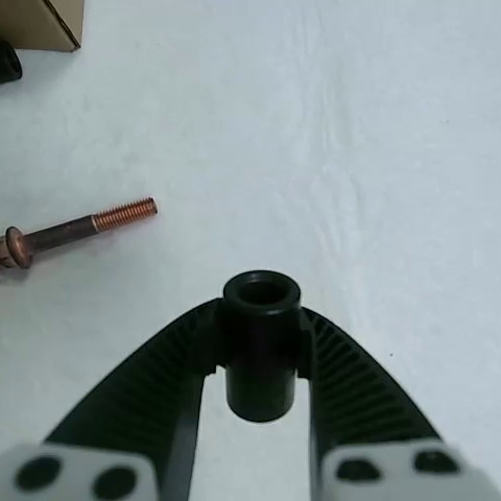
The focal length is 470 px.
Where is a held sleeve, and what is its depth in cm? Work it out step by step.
Position in the image: (263, 350)
Opposite edges: (265, 270), (269, 420)
Size in pixels = √((269 − 265)² + (420 − 270)²) = 150 px
Real size ≈ 4.3 cm
Distance = focal length × real size ÷ size in pixels = 470 × 4.3 ÷ 150 = 13.5 cm
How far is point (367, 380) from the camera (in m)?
0.101
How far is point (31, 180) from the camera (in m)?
0.231
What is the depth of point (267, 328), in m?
0.120
